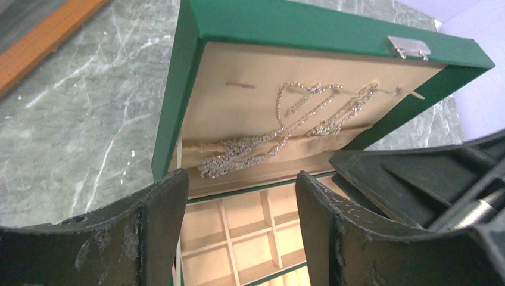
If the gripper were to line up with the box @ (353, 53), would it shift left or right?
Right, no doubt.
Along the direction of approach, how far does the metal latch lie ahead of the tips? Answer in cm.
Something like 4.1 centimetres.
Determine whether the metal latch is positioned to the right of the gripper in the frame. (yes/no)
yes
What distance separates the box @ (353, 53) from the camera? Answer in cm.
Roughly 12.0 centimetres from the viewpoint.
